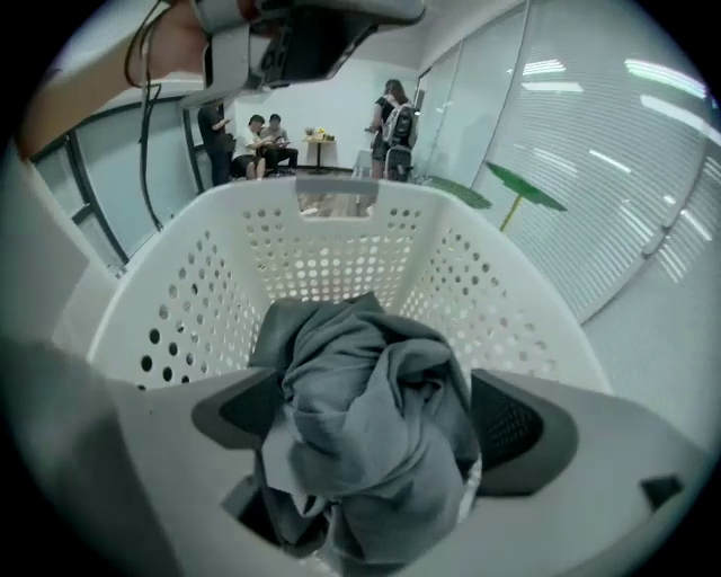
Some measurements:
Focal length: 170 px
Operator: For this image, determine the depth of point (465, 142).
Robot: Approx. 1078 millimeters.
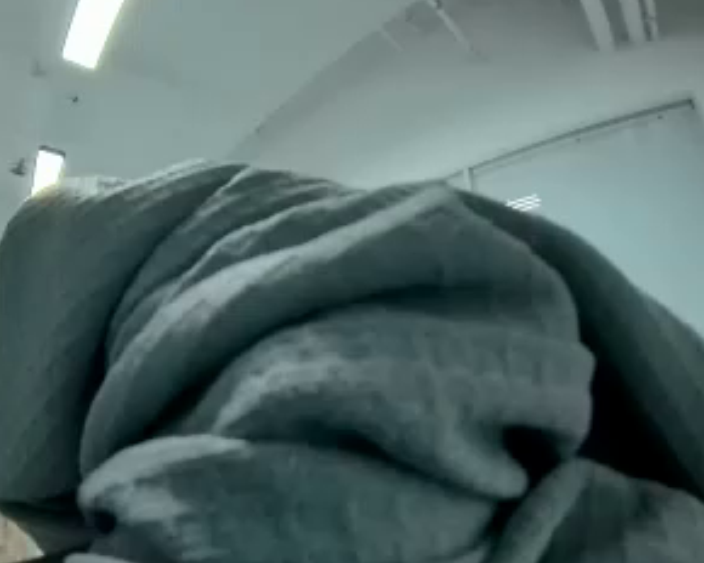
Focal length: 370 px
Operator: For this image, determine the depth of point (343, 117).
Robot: Approx. 2637 millimeters.
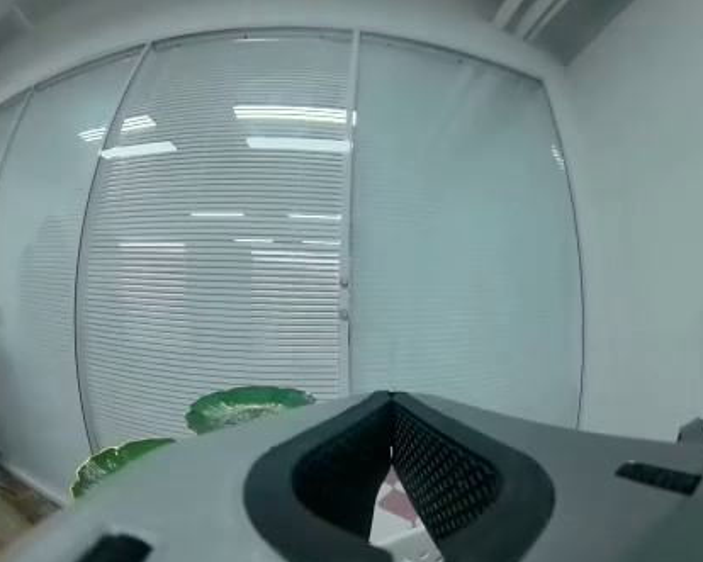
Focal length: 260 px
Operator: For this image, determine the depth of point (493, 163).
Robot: Approx. 904 millimeters.
